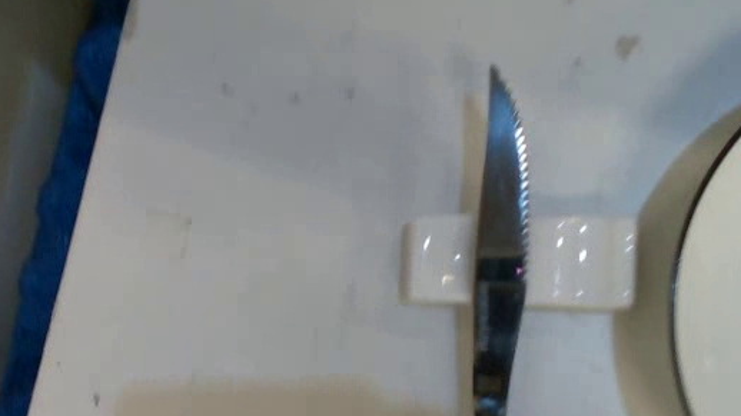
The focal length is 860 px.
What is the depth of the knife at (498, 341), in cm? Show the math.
Physical span ~ 1.4 cm
Edge pixels: (474, 341), (516, 342)
Apparent span = sqrt((516 - 474)**2 + (342 - 341)**2) = 42 px
Depth = focal length * physical span / apparent span = 860 * 1.4 / 42 = 28.7 cm
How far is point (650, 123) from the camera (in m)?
0.302
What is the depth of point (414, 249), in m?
0.303
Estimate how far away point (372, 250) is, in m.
0.318
